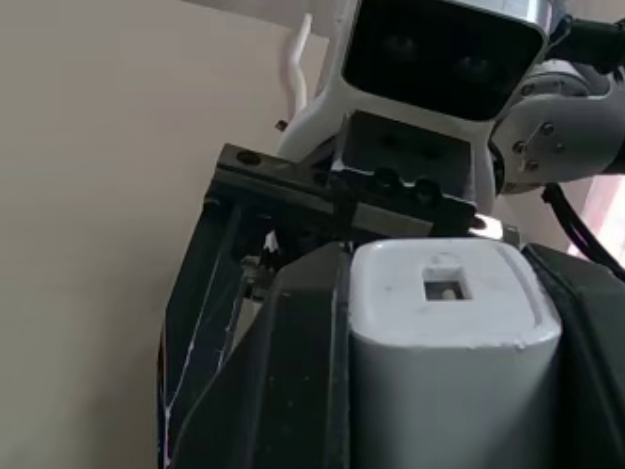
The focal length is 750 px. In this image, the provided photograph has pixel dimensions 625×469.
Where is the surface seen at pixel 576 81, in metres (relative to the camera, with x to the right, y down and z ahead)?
(0.100, -0.058, 0.273)

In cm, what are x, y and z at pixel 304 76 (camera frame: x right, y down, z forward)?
(-0.5, -10.8, 50.5)

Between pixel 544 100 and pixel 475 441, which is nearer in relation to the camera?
pixel 475 441

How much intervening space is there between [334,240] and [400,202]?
0.019 metres

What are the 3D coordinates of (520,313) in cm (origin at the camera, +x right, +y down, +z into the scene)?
(2.1, 0.8, 7.5)

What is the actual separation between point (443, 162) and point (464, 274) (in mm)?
105

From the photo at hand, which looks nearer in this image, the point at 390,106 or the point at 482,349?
the point at 482,349

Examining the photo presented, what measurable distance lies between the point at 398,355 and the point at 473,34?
100 mm

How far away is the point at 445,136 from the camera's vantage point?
0.188m

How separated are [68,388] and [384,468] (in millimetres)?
133

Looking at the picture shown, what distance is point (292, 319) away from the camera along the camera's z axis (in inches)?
3.00

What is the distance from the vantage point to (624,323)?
0.073 metres

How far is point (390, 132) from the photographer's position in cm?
18.5

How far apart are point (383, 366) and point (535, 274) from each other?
0.079 ft

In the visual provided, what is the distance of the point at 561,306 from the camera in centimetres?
7.7

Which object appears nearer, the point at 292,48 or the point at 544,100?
the point at 544,100

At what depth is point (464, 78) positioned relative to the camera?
0.165 metres

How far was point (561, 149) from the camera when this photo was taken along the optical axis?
28.6 centimetres

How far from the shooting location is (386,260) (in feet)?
0.284

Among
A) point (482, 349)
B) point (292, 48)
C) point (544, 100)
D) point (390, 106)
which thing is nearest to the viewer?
point (482, 349)

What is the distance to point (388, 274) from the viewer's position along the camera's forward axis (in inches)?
3.29

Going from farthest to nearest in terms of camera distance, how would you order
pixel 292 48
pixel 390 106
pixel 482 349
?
pixel 292 48 → pixel 390 106 → pixel 482 349
